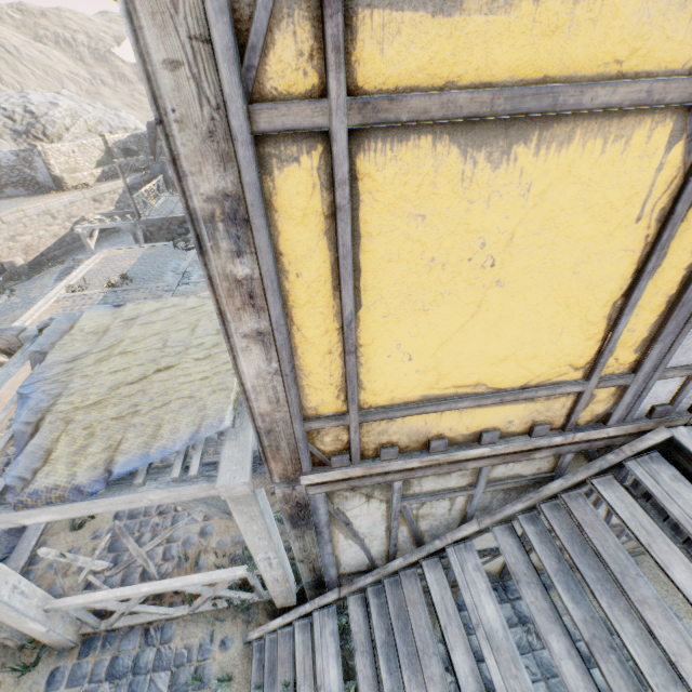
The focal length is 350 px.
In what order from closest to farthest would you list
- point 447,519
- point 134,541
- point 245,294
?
point 245,294 → point 447,519 → point 134,541

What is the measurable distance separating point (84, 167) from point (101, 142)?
294 cm

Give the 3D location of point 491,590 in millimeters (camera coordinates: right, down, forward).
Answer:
(1291, 2175, 3072)

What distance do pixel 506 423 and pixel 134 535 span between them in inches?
230

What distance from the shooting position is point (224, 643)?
14.1ft

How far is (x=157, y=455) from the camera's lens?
9.37ft

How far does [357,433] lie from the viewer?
98.3 inches

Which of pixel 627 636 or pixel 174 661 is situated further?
pixel 174 661

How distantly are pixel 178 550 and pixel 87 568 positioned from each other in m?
1.31

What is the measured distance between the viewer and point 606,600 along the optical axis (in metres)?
2.56

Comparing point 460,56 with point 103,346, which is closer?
point 460,56

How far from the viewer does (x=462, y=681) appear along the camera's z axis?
2.81 m

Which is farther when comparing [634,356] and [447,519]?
[447,519]

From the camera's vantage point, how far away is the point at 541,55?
1.36m

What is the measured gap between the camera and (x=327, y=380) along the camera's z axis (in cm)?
220

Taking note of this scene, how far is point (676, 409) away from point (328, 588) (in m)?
3.93

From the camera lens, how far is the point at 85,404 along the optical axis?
3.38 meters

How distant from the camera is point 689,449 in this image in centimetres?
272

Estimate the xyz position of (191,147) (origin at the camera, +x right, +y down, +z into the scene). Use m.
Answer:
(-0.61, -0.79, 1.38)

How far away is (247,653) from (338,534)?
7.89 feet

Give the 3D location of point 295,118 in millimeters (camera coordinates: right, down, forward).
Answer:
(-195, -884, 1344)

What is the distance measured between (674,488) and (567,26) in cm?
319

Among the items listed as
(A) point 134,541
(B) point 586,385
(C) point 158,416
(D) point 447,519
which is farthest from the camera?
(A) point 134,541
